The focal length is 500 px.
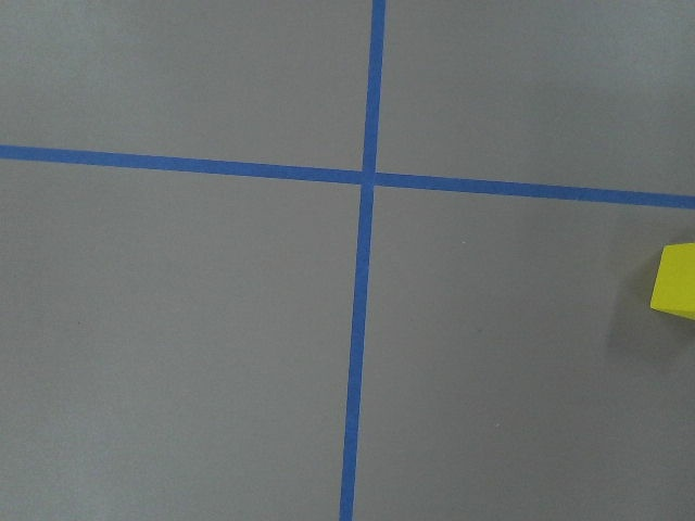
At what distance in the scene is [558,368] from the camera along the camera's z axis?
1.251ft

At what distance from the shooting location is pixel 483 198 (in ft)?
1.251

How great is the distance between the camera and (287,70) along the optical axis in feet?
1.238

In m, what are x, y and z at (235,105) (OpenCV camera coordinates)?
(-0.084, -0.117, 0.376)

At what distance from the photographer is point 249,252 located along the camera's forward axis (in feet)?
1.232

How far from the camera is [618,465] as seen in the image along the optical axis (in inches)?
15.02

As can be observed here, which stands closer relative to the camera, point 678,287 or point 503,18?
point 678,287

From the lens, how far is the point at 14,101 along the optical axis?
0.372 m

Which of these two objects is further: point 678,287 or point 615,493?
point 615,493

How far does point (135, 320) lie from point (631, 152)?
396mm

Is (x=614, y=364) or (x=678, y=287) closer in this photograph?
(x=678, y=287)

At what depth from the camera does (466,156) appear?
38.1 cm

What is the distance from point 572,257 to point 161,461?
0.344 meters

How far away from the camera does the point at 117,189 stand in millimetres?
373

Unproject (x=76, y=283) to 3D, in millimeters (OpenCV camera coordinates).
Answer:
(-200, 16, 372)

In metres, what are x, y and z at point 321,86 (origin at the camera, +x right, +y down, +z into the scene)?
(-0.019, -0.133, 0.378)

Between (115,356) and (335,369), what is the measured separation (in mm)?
162

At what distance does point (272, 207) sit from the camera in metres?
0.376

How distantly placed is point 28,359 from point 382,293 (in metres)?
0.266

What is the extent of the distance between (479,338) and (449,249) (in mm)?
71

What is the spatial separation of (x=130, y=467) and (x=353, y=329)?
0.193m
